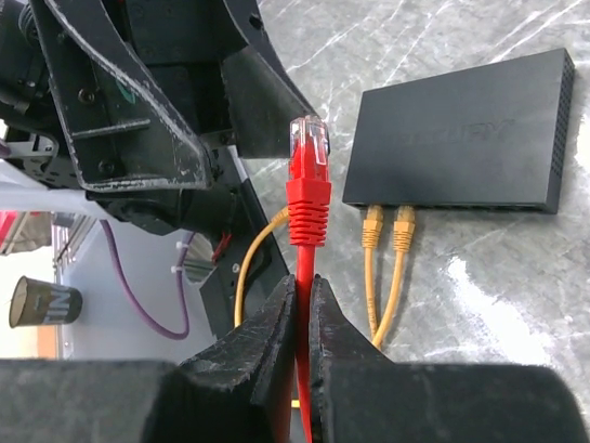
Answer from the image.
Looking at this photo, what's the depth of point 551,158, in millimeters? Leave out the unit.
242
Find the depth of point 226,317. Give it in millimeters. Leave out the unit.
462
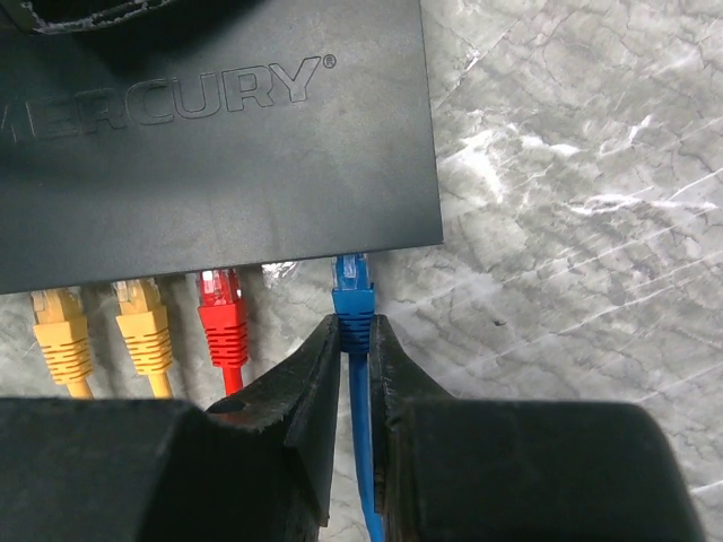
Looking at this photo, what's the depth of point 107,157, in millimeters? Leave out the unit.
128
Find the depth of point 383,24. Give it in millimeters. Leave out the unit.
119
